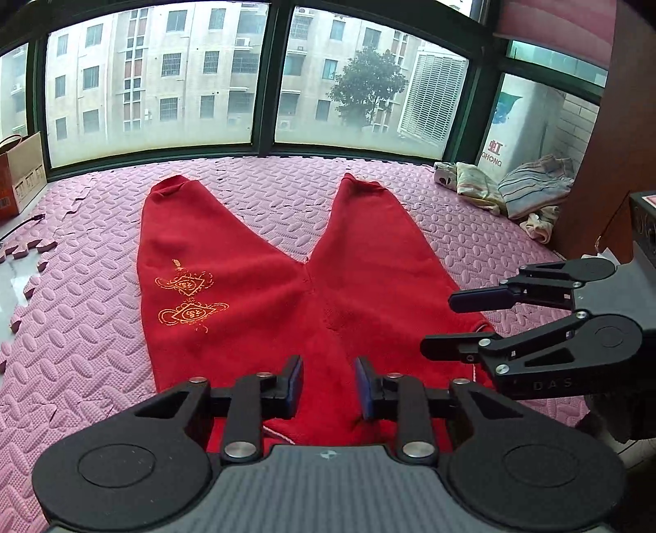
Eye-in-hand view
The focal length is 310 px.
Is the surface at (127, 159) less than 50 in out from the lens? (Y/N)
Y.
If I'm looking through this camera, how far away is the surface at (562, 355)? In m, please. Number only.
0.116
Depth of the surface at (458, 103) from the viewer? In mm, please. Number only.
772
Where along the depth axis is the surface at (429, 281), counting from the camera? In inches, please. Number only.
13.0
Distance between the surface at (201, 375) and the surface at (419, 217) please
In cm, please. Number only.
43.8
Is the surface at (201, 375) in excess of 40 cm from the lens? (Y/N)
N.
